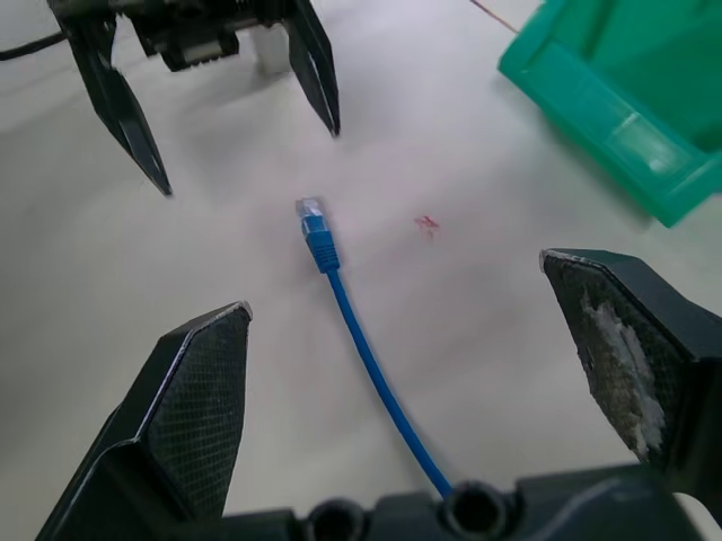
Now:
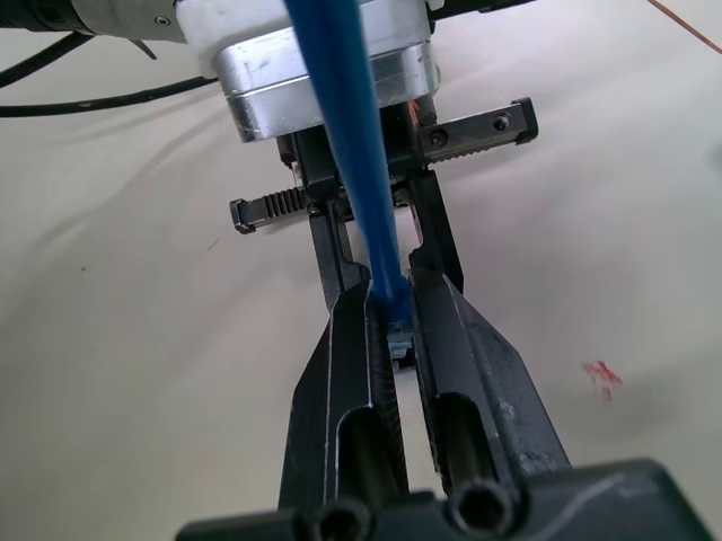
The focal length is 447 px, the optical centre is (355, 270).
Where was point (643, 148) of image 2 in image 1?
[447, 70]
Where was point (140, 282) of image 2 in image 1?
[68, 218]
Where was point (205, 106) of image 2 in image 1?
hidden
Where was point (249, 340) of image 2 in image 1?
[169, 242]
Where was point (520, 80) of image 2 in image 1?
[358, 32]
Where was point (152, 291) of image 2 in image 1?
[80, 223]
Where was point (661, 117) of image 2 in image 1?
[459, 50]
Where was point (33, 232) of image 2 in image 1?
out of view
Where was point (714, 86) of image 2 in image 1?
[493, 27]
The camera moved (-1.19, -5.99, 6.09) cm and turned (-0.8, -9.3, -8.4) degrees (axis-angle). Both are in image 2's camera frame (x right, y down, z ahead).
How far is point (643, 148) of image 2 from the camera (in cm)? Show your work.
In image 1: (447, 70)
Lens distortion: small
With the camera's turn undone = (447, 70) rotated by (0.8, 9.3, 8.4) degrees = (558, 73)
Parallax in x = 558 − 643 = -85 px
Pixels from centre = 558 − 355 = 203 px
Depth = (focal length × move right − pixels from centre × move ahead) ÷ parallax = (447 × (-1.19) − 203 × 6.09) ÷ (-85) = (-531.93 − 1236.27) ÷ (-85) = -1768.2 ÷ (-85) = 20.8 cm
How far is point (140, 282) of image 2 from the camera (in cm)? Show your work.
In image 1: (68, 218)
Lens distortion: small
With the camera's turn undone = (68, 218) rotated by (0.8, 9.3, 8.4) degrees = (171, 183)
Parallax in y = 183 − 282 = -99 px
Pixels from centre = 183 − 270 = -87 px
Depth = (focal length × move down − pixels from centre × move ahead) ÷ parallax = (447 × (-5.99) − (-87) × 6.09) ÷ (-99) = (-2677.53 − (-529.83)) ÷ (-99) = -2147.7 ÷ (-99) = 21.7 cm
